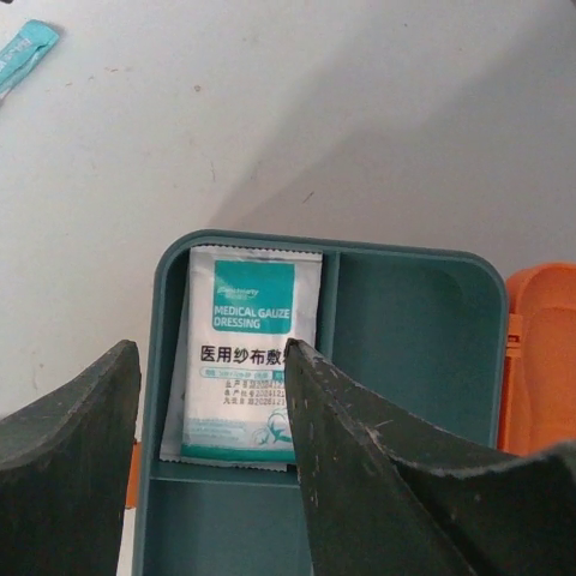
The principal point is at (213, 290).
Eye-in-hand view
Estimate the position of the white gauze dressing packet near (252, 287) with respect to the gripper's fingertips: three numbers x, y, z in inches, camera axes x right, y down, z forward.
(0.7, -0.7, 3.2)
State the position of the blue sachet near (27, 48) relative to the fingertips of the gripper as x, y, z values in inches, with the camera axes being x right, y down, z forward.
(-4.8, -7.0, 7.5)
